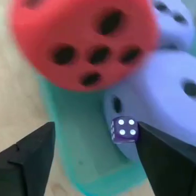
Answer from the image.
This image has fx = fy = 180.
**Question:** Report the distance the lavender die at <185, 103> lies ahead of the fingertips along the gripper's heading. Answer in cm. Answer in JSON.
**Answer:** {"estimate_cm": 2.3}

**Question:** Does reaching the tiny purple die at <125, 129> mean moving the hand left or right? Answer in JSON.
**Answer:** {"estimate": "right"}

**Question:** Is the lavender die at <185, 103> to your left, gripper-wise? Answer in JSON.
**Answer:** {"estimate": false}

